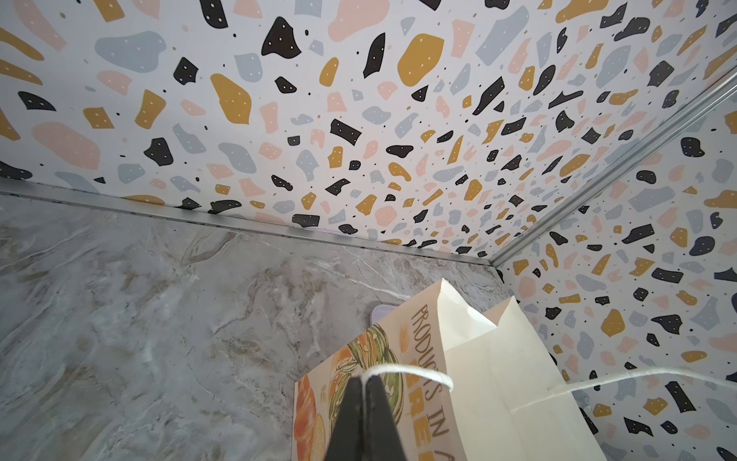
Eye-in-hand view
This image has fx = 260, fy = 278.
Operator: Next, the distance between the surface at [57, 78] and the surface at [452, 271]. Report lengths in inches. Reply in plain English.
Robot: Roughly 29.3 in.
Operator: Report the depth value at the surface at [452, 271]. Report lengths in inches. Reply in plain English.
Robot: Looks like 27.9 in.
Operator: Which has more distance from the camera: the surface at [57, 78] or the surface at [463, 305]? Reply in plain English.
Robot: The surface at [57, 78] is the farther one.
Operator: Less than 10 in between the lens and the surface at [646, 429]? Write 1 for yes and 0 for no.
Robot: 0
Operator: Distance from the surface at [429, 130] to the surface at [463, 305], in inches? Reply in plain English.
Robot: Around 14.1 in.
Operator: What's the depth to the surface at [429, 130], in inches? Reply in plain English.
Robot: The depth is 18.4 in.
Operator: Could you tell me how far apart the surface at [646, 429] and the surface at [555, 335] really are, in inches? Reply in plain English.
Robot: Estimated: 9.0 in.
